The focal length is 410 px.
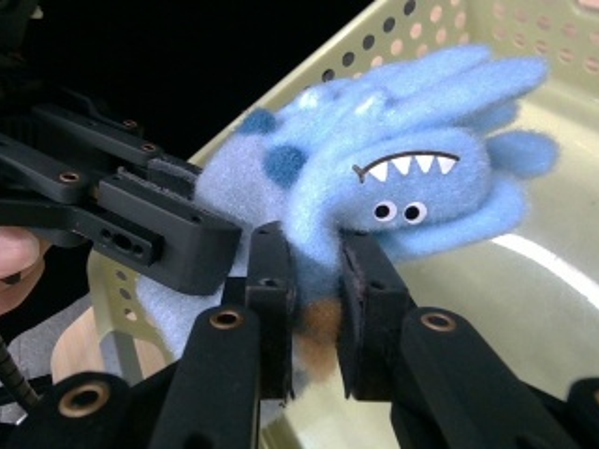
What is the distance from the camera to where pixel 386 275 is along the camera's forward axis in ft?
0.250

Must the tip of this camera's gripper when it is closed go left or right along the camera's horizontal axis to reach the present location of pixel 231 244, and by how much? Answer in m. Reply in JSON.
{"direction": "left", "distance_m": 0.018}

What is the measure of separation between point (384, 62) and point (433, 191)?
0.192 m

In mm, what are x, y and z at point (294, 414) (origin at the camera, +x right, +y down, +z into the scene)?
(-3, 103, 221)

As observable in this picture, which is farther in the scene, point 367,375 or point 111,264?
point 111,264

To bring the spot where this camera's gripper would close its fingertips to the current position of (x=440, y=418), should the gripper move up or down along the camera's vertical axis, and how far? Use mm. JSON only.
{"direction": "down", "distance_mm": 16}

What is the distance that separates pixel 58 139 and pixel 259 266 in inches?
4.18

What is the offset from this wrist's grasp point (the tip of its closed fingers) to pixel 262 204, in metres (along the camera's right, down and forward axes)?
(-0.010, -0.014, 0.004)

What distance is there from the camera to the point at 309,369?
8.8cm

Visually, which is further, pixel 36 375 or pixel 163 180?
pixel 36 375

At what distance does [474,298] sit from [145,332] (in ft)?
0.566

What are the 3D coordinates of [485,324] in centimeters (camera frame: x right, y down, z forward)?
(9.0, 4.9, 20.4)

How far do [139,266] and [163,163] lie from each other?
0.038m

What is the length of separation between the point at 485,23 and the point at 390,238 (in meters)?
0.232

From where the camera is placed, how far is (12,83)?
135 mm

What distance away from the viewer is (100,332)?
195 millimetres

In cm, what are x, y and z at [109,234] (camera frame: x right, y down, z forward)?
(-5.2, 0.3, 10.6)

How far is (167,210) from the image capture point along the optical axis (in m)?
0.103

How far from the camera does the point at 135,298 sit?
0.225m

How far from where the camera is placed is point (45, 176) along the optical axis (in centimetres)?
9.9

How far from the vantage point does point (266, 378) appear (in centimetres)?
7.5

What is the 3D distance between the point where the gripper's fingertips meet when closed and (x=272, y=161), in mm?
27

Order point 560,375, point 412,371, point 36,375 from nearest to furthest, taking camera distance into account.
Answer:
1. point 412,371
2. point 560,375
3. point 36,375

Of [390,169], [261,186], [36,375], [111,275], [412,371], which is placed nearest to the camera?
[412,371]

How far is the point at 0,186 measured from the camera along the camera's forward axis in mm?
99

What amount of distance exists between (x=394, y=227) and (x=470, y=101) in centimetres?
4.0
